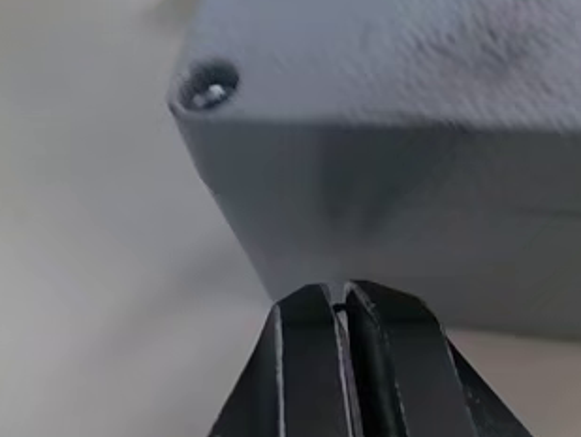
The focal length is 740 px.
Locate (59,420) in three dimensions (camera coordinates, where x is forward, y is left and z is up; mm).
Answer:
(129, 41, -36)

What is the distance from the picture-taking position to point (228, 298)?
0.13 meters

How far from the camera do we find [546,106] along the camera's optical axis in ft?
0.24

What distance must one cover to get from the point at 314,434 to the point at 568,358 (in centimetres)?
6.5

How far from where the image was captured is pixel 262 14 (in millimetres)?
87

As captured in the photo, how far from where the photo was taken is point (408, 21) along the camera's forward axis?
82 millimetres

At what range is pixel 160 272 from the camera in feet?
0.45

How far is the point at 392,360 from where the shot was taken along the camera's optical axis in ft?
0.25

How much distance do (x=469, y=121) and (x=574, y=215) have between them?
0.064 feet

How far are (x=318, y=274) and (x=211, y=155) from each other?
30 millimetres

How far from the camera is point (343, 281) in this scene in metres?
0.11

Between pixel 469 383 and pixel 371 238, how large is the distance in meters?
0.03

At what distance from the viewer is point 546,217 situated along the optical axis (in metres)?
0.09

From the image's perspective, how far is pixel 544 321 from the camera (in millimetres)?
111

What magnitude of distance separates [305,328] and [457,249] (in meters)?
0.02

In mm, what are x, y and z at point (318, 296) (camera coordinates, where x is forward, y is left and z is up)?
(94, -4, -10)

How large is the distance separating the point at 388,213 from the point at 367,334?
15 millimetres

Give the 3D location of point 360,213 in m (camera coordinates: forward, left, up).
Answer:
(0.092, -0.008, 0.001)
